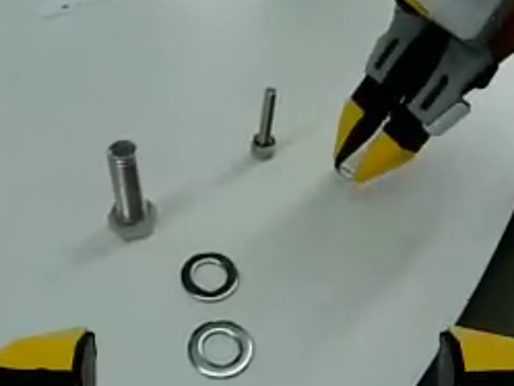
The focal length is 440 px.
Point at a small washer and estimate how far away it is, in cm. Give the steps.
Position in the image: (221, 261)
Edges: (180, 277), (238, 277)
Size in pixels = 238 − 180 = 58 px
True size ≈ 3.6 cm
Distance = focal length × true size ÷ size in pixels = 440 × 3.6 ÷ 58 = 27.3 cm
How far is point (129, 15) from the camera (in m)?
0.547
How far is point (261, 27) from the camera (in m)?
0.543
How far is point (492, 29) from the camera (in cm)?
23.2
